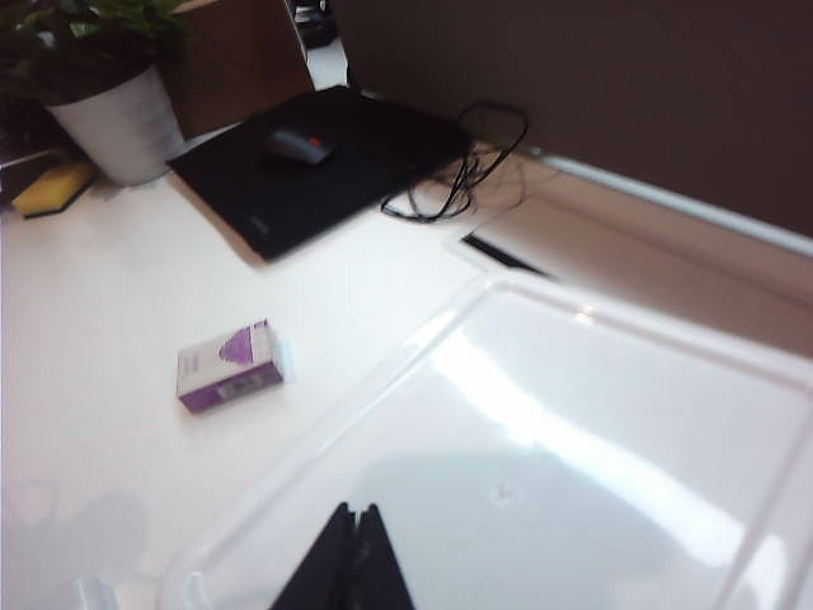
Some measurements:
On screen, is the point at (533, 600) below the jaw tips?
Yes.
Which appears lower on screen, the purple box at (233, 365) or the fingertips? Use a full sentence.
In the image, the fingertips appear lower than the purple box at (233, 365).
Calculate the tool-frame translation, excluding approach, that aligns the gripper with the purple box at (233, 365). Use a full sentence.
The gripper should go 13.4 cm to the left and 18.8 cm down.
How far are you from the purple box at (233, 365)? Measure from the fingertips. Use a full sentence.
The straight-line distance between the gripper tips and the purple box is 36.6 cm.
